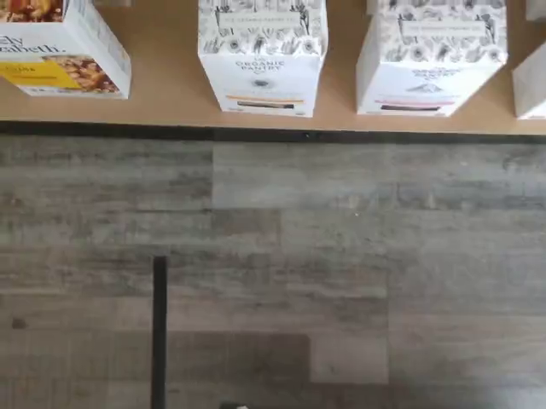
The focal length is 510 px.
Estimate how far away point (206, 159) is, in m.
0.743
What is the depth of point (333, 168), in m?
0.738
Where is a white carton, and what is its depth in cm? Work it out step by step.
Pixel: (262, 47)
Edge pixels: (200, 58), (324, 58)
Apparent span = 324 − 200 = 124 px
True span ≈ 12.1 cm
Distance from the camera = focal length × true span / apparent span = 510 × 12.1 / 124 = 49.8 cm
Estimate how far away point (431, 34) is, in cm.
49.3
